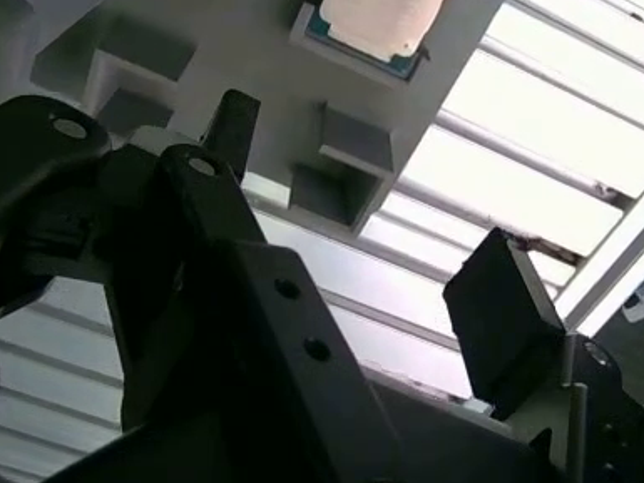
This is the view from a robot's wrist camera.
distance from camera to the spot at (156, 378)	3.7 inches
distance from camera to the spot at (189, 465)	2.7 inches
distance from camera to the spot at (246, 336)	3.1 inches
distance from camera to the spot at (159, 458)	2.7 inches
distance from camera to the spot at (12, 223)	3.4 inches
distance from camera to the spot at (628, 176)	12.5 inches
